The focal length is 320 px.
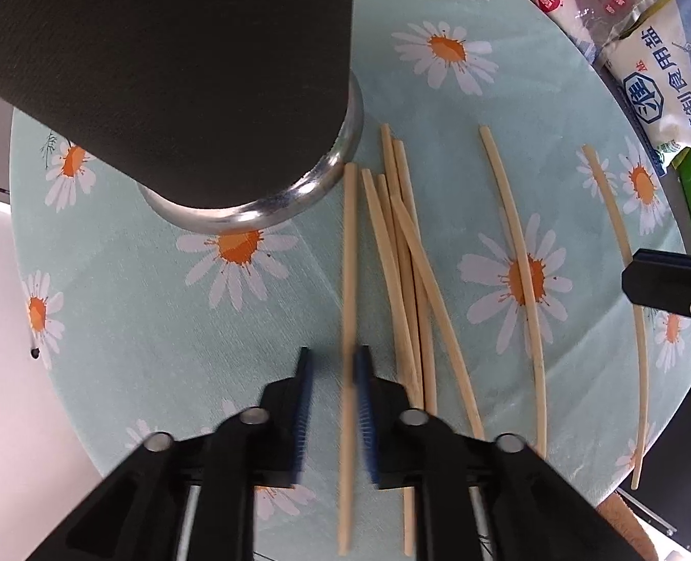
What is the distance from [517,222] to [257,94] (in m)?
0.124

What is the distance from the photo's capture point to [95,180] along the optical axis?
0.424ft

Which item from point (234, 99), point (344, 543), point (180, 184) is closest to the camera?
point (234, 99)

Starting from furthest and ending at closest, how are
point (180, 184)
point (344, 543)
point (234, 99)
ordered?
1. point (344, 543)
2. point (180, 184)
3. point (234, 99)

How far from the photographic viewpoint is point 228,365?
127 mm

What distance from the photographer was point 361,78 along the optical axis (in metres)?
0.134

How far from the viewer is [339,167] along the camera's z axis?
0.420 feet

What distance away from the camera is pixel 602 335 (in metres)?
0.131

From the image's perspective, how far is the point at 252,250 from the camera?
5.09 inches

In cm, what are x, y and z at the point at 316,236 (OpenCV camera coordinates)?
(-1.2, -1.8, 13.0)

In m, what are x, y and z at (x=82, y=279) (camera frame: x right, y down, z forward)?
(-0.141, 0.000, 0.127)

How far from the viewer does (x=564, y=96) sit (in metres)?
0.137

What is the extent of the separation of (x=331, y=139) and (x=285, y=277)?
5.9cm

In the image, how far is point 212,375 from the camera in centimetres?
12.6

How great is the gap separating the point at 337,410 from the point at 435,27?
0.212m

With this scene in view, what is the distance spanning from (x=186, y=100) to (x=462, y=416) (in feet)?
0.498

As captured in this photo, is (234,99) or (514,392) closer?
(234,99)

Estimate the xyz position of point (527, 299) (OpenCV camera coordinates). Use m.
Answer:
(0.085, 0.009, 0.131)

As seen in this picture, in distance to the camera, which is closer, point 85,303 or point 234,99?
point 234,99

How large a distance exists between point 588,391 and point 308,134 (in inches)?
7.32

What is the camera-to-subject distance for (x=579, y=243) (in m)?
0.133

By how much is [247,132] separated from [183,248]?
0.248 feet

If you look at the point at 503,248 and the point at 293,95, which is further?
the point at 503,248
